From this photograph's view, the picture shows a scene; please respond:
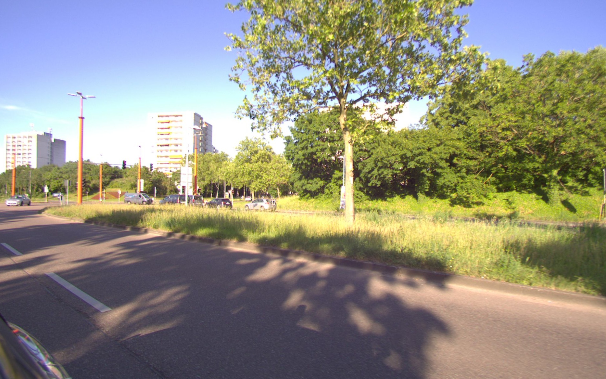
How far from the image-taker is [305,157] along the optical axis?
129 ft

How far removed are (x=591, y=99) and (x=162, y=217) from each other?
35859 mm

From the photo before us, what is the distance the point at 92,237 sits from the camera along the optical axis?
10.9m

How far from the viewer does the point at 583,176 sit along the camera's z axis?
2822cm

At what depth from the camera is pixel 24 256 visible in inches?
304

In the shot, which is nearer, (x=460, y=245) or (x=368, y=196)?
(x=460, y=245)

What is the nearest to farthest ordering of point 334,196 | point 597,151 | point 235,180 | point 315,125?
1. point 597,151
2. point 315,125
3. point 334,196
4. point 235,180

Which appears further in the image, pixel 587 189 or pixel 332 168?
pixel 332 168

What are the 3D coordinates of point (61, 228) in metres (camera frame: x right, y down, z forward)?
(-10.94, 1.70, 14.44)

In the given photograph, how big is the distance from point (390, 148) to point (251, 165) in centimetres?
4639

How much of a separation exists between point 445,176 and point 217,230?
27199mm

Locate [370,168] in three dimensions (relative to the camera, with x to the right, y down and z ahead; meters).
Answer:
(7.05, -2.12, 34.23)

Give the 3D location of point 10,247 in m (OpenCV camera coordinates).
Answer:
(-8.49, 1.62, 9.21)

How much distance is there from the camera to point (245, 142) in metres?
78.1

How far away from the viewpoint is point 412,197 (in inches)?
1426

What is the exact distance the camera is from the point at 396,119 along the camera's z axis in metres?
13.1

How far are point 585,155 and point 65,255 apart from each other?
111ft

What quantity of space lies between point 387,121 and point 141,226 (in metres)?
10.5

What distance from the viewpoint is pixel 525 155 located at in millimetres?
31821

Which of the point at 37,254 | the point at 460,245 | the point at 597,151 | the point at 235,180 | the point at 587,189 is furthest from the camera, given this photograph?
the point at 235,180

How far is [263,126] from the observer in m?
13.4

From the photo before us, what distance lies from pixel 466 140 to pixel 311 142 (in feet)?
53.6

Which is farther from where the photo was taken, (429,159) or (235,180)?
(235,180)
